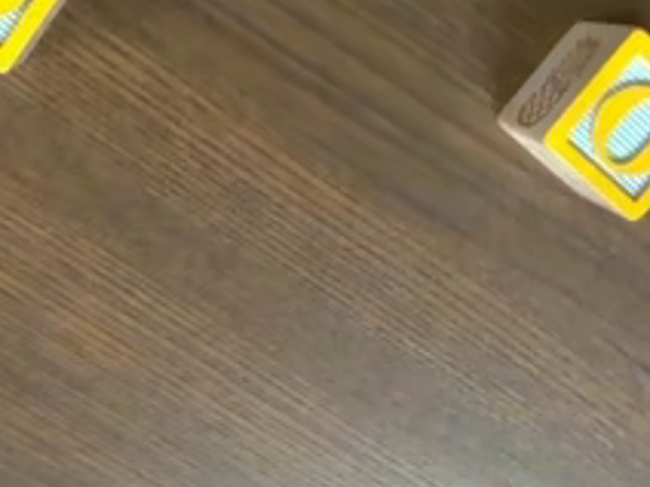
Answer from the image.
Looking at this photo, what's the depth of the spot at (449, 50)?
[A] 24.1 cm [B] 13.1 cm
A
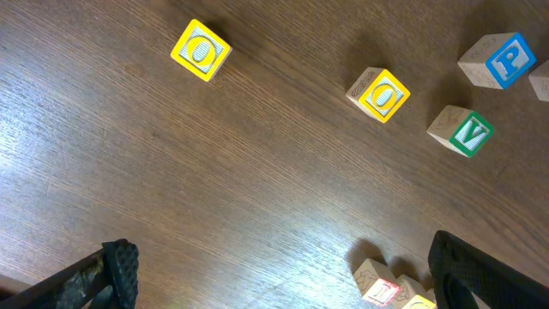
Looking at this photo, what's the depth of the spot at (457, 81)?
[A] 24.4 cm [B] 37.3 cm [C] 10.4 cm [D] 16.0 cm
A
